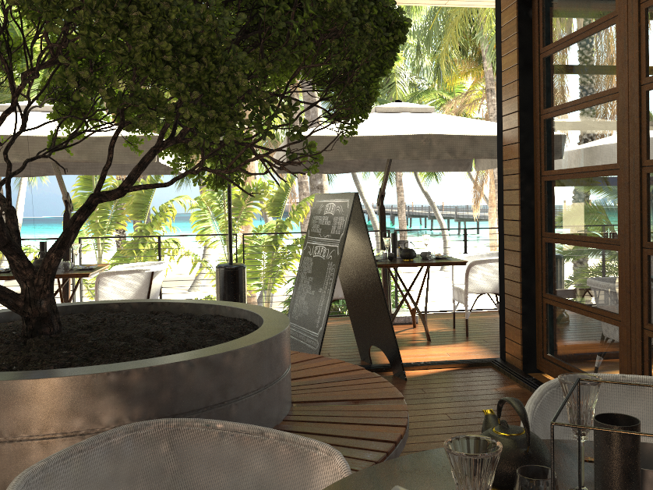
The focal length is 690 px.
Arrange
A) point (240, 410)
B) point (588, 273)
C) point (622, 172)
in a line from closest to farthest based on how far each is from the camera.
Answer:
1. point (240, 410)
2. point (622, 172)
3. point (588, 273)

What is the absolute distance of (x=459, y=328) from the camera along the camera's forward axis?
7150 mm

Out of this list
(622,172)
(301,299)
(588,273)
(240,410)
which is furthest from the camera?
(301,299)

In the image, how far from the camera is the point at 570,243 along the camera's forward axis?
4.65m

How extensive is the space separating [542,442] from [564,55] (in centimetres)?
387

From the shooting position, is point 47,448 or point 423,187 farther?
point 423,187

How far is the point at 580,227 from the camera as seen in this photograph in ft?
14.8

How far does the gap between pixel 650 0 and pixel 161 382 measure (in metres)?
3.21

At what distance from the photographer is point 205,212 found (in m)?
14.3

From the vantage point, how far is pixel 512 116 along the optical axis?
5.21 meters

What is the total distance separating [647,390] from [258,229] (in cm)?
1270

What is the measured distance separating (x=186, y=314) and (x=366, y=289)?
2.22m

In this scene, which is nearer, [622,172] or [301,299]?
[622,172]

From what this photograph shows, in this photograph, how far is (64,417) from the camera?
1.99 metres

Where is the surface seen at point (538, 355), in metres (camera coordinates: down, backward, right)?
(0.83, -5.19, 1.60)

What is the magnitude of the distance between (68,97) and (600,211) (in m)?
3.21

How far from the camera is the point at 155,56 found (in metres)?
1.58

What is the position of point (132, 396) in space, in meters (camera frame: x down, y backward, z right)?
(0.44, -2.05, -0.56)

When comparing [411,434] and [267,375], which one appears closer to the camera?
[267,375]

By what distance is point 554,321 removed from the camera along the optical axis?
4.96m

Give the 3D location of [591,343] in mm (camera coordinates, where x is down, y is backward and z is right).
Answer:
(635, -4428, 1711)

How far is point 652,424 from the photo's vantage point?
6.61 ft

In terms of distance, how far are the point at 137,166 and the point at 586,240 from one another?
3015 millimetres
